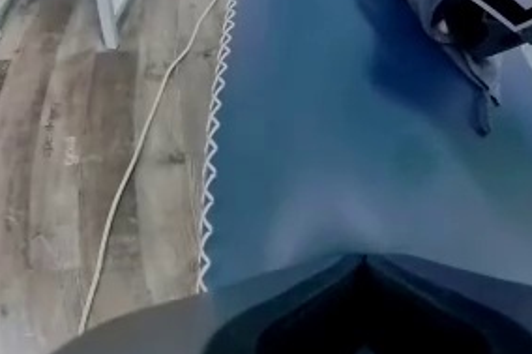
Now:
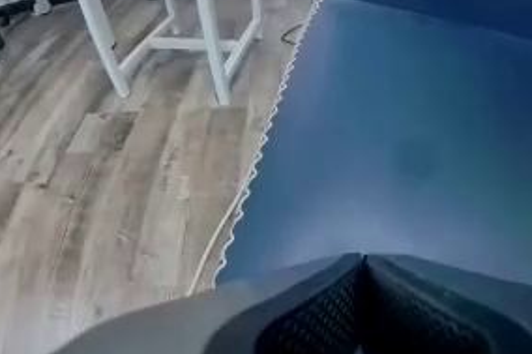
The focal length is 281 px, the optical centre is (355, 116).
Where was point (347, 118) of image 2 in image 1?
[305, 93]
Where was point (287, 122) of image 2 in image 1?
[239, 95]
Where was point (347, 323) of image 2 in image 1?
on the gripper
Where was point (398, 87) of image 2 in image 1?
[350, 56]
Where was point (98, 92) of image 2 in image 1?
out of view
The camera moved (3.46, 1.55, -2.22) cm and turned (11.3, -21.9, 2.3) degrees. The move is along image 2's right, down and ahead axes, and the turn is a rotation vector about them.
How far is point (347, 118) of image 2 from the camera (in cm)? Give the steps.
In image 1: (305, 93)
Lens distortion: small
Without the rotation = (305, 93) rotated by (-11.3, 21.9, -2.3) degrees = (414, 149)
Disparity in x = 414 − 347 = 67 px
Pixels from centre = 414 − 355 = 59 px
Depth = (focal length × move right − pixels from centre × move ahead) / disparity = (281 × 3.46 − 59 × (-2.22)) / 67 = (972.26 − (-130.98)) / 67 = 1103.24 / 67 = 16.5 cm
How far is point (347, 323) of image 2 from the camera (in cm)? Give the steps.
In image 1: it moves with the camera, so can't triangulate
Depth by eye ≈ 8.6 cm
